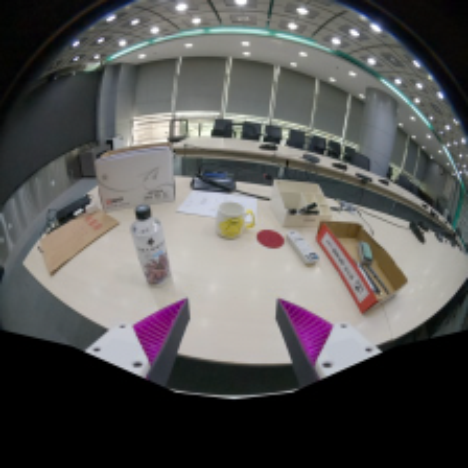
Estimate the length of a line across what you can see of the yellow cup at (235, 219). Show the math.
Real span ≈ 10.8 cm
Edge pixels: (235, 203), (235, 237)
Span in pixels = 237 − 203 = 34 px
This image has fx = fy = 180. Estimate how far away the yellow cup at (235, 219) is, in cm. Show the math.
Distance = focal length × real span / span in pixels = 180 × 10.8 / 34 = 57.2 cm
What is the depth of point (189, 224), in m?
0.626
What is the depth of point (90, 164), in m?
2.763
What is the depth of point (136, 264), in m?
0.449
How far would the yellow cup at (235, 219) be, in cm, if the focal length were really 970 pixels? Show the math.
Distance = focal length × real span / span in pixels = 970 × 10.8 / 34 = 308.1 cm
